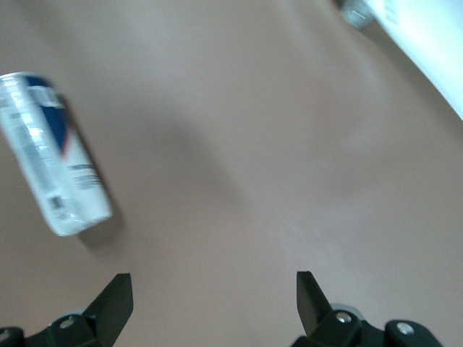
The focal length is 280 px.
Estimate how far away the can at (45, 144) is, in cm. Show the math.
True size ≈ 22.0 cm
Edges: (11, 73), (86, 228)
Apparent size = √((86 − 11)² + (228 − 73)²) = 172 px
Distance from the camera = focal length × true size ÷ apparent size = 280 × 22.0 ÷ 172 = 35.8 cm
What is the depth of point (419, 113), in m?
0.401
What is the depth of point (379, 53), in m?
0.407
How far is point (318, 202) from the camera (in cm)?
40.0
